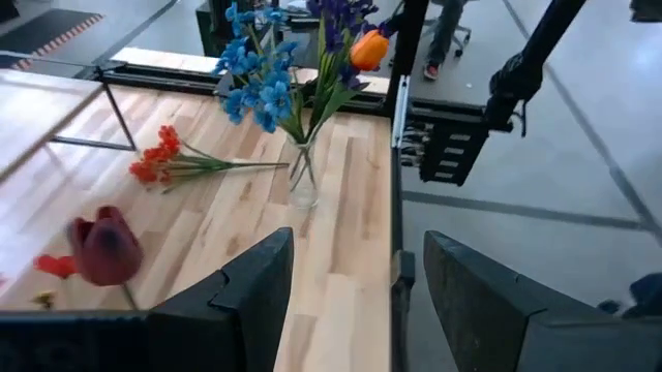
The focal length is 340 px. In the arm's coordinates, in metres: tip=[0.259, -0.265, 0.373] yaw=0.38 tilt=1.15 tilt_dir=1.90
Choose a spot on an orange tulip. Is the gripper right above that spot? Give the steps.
Orange tulip: pixel (367, 49)
Spot straight below the gripper: below the image
Error right in the image ≈ 0.034 m
Error up in the image ≈ 0.316 m
Image right, in the arm's axes = (cos(yaw), sin(yaw)) = (cos(0.38), sin(0.38)) = (0.929, 0.371)
Image up, in the arm's axes = (-sin(yaw), cos(yaw)) = (-0.371, 0.929)
Move = error right · image right + error up · image up = 0.034 · (0.929, 0.371) + 0.316 · (-0.371, 0.929) = (-0.086, 0.306) m
New position = tip + move = (0.259, -0.265) + (-0.086, 0.306) = (0.173, 0.041) m
Distance to move = √((-0.086)² + 0.306²) = 0.318 m
Lined up (within 0.02 m)? 0.318 ≥ 0.02, so no
